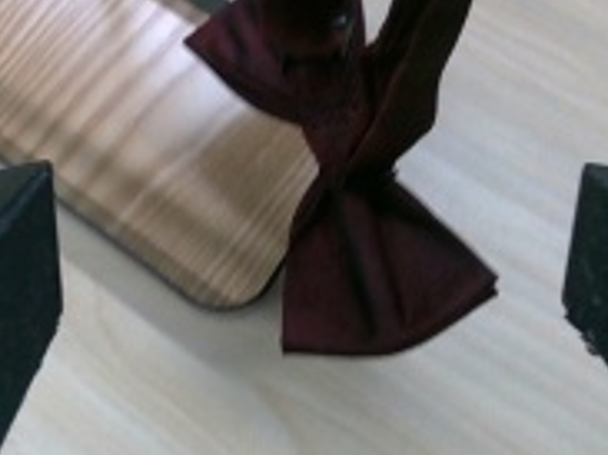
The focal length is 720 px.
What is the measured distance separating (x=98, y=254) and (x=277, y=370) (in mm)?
77

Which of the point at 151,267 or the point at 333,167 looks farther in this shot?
the point at 151,267

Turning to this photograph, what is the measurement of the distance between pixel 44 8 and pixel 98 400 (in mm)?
153

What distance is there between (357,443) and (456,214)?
90 millimetres

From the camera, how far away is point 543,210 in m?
0.280

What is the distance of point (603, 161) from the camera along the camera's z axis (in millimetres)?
287

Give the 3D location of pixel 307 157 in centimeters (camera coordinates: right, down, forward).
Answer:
(0.1, -2.6, 26.9)

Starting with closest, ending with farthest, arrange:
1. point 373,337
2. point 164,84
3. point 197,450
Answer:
1. point 373,337
2. point 197,450
3. point 164,84

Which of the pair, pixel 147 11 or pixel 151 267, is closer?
pixel 151 267

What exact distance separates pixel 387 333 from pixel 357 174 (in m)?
0.042

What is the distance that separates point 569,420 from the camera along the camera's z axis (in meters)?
0.261

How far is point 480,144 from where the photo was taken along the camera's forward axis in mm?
285

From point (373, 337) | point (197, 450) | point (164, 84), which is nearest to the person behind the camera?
point (373, 337)

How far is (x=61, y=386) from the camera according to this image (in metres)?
0.250

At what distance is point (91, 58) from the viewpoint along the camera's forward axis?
0.894ft

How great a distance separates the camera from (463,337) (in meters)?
0.265

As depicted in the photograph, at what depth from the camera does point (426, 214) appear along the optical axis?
0.199 meters

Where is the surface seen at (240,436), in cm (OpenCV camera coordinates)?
(-2.2, 7.0, 25.1)

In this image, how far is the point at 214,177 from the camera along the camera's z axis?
10.40 inches

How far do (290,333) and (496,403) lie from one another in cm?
10.4

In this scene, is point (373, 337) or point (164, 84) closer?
point (373, 337)

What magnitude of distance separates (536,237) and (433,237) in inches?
3.78

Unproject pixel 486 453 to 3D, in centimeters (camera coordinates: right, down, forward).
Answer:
(6.1, 7.5, 25.6)
